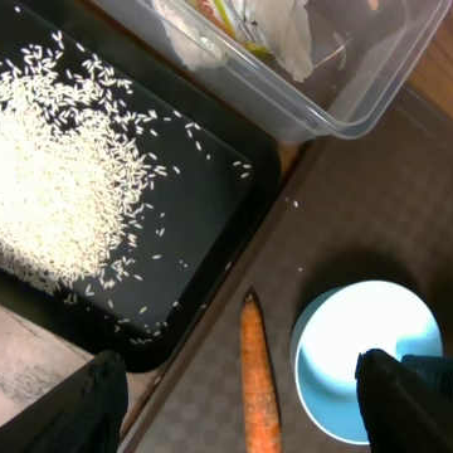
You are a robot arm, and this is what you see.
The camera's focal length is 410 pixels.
Input: Would rotating the camera to the left push the pale blue round dish seen at column 368, row 315 further from the centre of view? Answer in JSON.
Output: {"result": "yes"}
Input: To tow the pale blue round dish seen at column 368, row 315 closer to the centre of the photo, which side of it should the rope be tied to, right or left? Answer in JSON.
Output: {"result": "left"}
